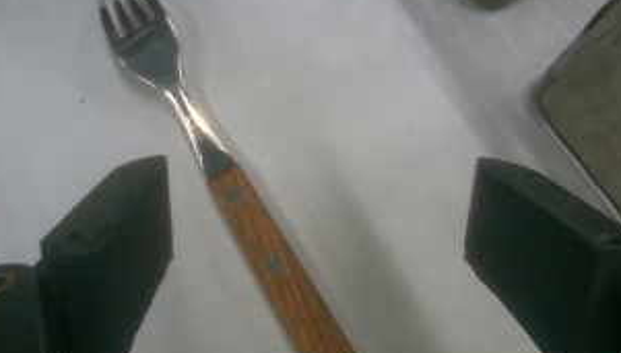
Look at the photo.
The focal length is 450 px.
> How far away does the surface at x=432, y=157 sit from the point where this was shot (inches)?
6.5 in
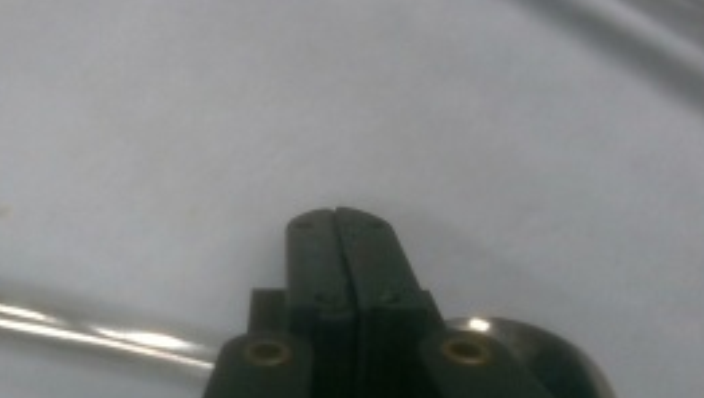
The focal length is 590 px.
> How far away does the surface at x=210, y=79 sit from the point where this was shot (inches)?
4.8 in
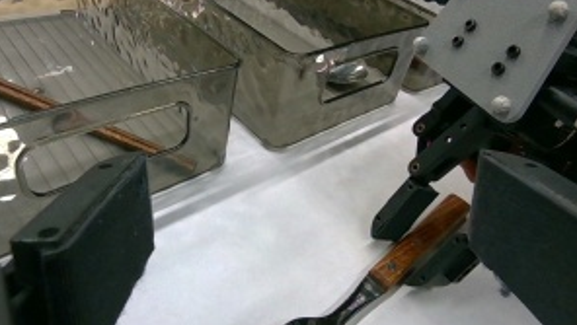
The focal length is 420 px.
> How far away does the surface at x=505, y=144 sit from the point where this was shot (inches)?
7.9 in
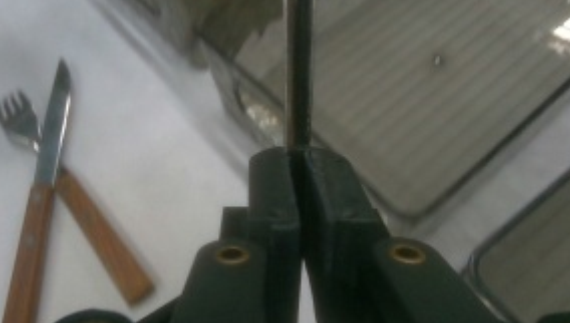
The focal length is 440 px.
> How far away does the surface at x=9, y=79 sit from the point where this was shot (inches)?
12.7 in
